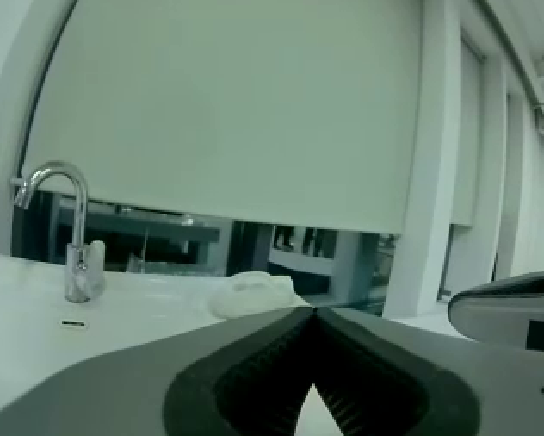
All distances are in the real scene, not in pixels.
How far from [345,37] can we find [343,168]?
1.878ft

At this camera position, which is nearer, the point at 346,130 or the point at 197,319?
the point at 197,319

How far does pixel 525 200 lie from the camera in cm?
208.2

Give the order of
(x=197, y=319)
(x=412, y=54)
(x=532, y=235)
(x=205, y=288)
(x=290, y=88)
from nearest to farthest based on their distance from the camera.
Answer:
(x=197, y=319), (x=205, y=288), (x=290, y=88), (x=412, y=54), (x=532, y=235)

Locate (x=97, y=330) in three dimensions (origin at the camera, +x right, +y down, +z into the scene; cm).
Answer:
(-31.8, 20.8, 42.7)

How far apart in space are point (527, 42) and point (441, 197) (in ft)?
7.174

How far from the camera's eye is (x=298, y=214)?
0.951 m

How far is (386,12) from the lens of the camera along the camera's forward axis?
39.21 inches

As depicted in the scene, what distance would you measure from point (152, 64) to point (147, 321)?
657 mm

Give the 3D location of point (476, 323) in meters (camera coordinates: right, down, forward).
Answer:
(0.126, 0.071, 0.132)

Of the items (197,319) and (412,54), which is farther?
(412,54)

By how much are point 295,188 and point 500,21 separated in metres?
2.183

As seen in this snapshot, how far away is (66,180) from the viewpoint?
607 mm

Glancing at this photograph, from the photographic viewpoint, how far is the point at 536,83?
5.611 ft

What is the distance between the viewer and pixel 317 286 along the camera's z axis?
5.712ft

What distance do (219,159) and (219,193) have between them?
10.7 cm

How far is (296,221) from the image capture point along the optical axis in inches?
37.50

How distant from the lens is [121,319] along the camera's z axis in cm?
46.7

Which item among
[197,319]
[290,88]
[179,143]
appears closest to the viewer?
[197,319]

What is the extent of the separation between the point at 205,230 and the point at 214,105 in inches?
30.44

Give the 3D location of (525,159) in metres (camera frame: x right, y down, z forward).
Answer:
(2.715, -0.552, 1.976)

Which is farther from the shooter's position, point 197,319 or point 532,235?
point 532,235

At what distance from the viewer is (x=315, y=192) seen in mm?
971
